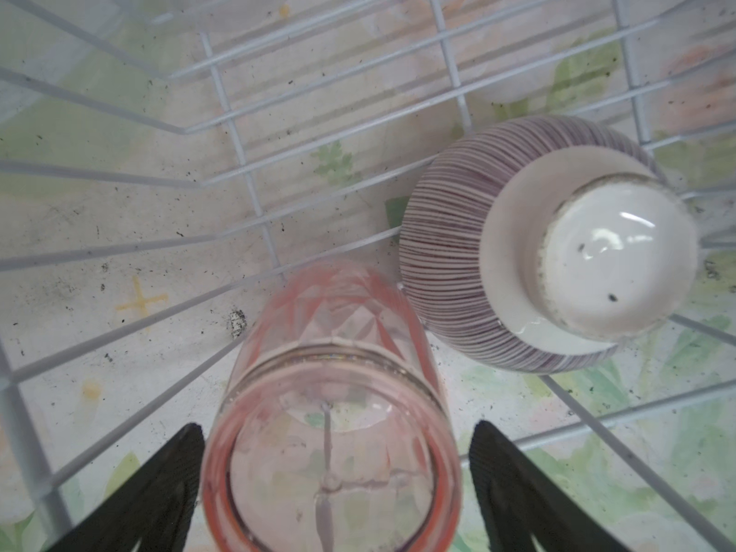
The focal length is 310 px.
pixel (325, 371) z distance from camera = 7 centimeters.
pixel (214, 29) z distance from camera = 16 centimeters.
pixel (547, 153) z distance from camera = 11 centimeters.
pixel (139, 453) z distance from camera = 19 centimeters.
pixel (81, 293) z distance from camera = 17 centimeters.
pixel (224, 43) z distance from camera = 16 centimeters.
